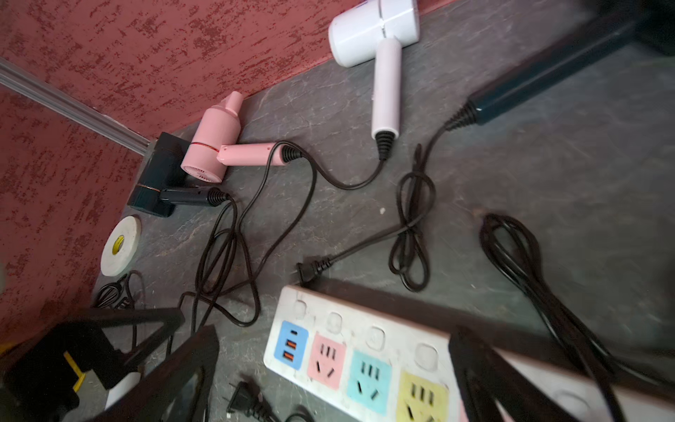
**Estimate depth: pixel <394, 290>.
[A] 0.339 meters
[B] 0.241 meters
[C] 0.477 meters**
[B]

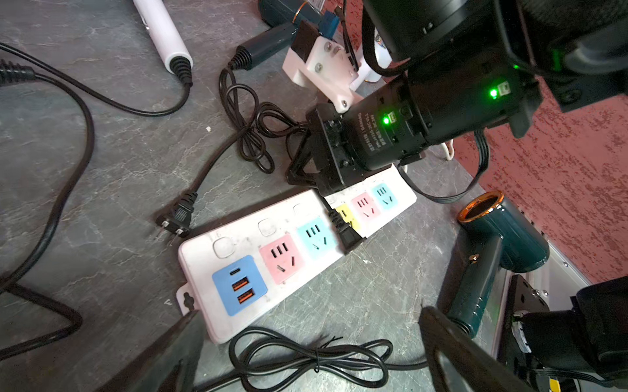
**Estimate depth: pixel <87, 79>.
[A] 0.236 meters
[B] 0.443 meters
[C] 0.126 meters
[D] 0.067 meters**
[A]

